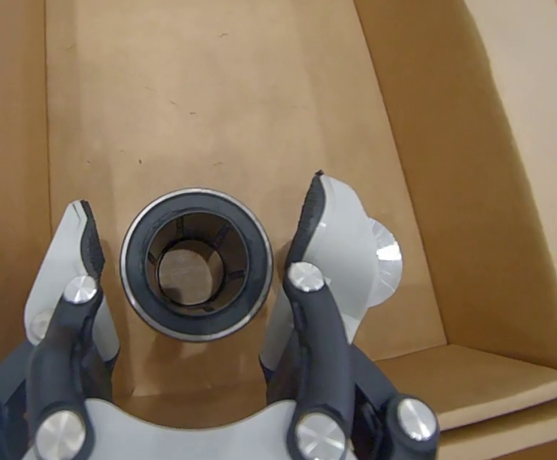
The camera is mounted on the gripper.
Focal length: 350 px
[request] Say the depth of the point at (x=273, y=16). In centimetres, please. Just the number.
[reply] 21.5
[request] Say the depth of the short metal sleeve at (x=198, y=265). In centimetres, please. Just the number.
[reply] 18.0
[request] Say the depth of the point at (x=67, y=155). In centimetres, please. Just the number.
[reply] 16.9
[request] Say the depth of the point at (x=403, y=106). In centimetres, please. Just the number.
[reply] 21.1
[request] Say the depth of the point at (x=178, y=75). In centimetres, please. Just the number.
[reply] 19.3
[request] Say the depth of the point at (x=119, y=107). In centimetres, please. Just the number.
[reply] 18.1
